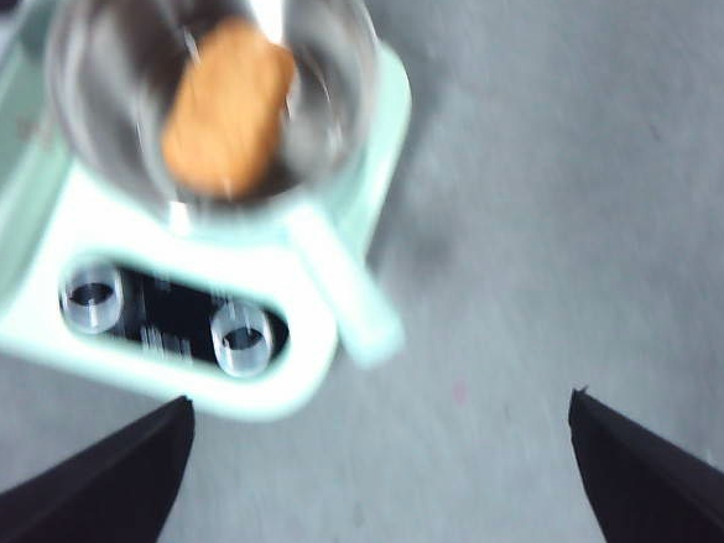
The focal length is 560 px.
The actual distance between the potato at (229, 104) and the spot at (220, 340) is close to 13.1 centimetres.
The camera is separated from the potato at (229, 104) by 26.9 centimetres.
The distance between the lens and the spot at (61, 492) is 8.4 centimetres.
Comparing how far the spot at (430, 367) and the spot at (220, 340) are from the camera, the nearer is the spot at (220, 340).
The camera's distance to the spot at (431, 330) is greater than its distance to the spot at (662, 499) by 31.6 centimetres.
